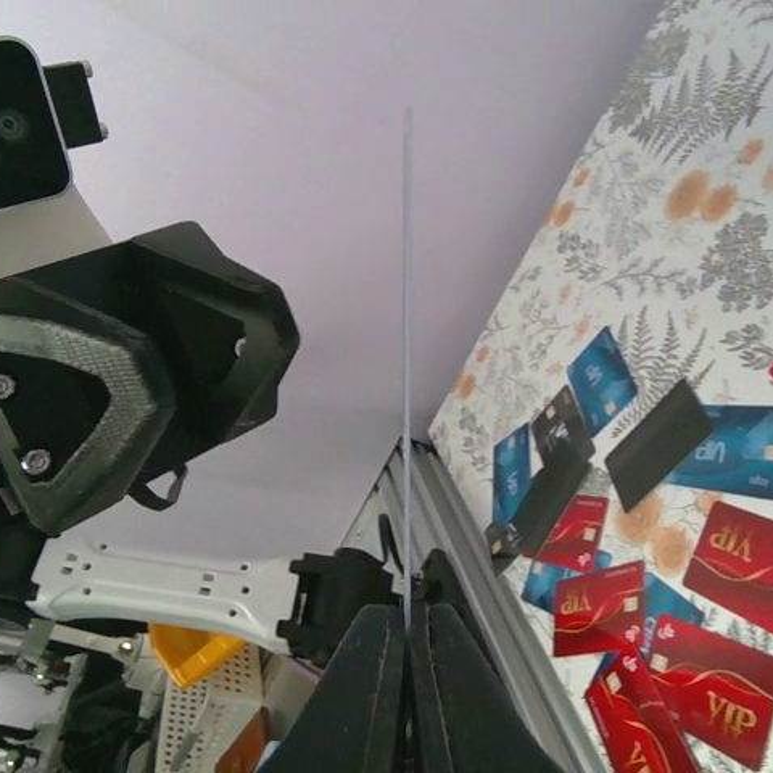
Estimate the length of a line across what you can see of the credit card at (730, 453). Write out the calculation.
Actual size ~ 5.2 cm
Edges: (725, 492), (738, 406)
Size in pixels = sqrt((738 - 725)**2 + (492 - 406)**2) = 87 px
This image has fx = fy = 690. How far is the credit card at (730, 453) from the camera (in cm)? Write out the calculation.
Depth = focal length * actual size / size in pixels = 690 * 5.2 / 87 = 41.2 cm
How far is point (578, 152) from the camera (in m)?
0.747
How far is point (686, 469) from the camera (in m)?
0.432
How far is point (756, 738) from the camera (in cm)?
33.2
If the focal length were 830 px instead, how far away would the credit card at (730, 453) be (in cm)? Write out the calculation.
Depth = focal length * actual size / size in pixels = 830 * 5.2 / 87 = 49.6 cm
